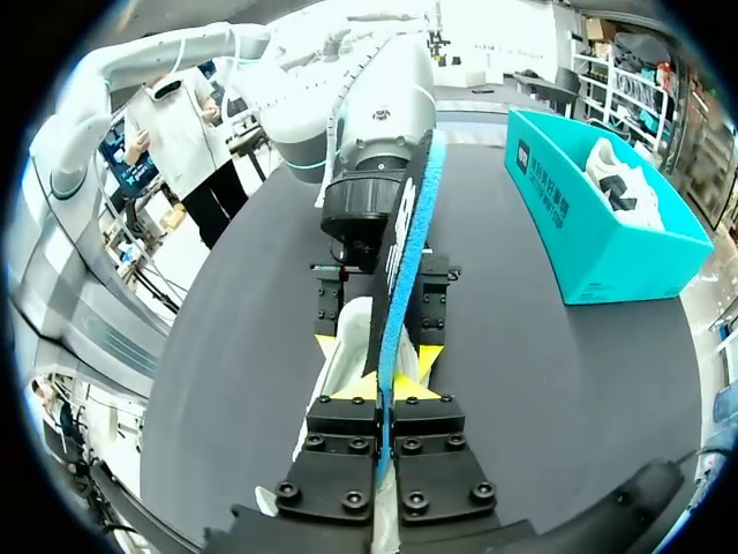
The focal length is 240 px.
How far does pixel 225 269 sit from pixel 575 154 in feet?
2.605

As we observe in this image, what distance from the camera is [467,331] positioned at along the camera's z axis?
255 mm

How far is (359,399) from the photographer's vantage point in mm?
83

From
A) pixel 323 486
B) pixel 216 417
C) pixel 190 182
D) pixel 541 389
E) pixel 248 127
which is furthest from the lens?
pixel 248 127

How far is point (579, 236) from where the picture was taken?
0.208 m

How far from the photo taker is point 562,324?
0.765 feet

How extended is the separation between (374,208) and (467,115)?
98.4 centimetres

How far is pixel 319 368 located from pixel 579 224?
340 mm

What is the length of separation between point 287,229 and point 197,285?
23.2 cm

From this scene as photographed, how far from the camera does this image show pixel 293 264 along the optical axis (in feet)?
1.197

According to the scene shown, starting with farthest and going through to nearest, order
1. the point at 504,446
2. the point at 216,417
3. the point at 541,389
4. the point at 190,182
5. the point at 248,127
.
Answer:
the point at 248,127 → the point at 190,182 → the point at 216,417 → the point at 541,389 → the point at 504,446

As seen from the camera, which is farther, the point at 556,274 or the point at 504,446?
the point at 556,274

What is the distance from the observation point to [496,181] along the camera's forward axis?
1.363 ft

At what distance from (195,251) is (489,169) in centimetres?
262.8

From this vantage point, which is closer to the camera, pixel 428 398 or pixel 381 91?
pixel 428 398

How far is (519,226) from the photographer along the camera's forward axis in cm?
33.5

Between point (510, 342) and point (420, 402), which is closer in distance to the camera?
point (420, 402)

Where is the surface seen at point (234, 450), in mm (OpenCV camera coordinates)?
(-188, 205, 200)

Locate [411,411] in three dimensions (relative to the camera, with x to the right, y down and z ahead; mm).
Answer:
(8, 45, 77)

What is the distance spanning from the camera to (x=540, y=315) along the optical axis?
247 mm

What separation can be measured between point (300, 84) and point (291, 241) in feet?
0.890

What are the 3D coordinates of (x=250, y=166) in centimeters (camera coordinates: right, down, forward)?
(-219.6, -188.1, 311.1)

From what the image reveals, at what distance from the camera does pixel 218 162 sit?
0.879 meters
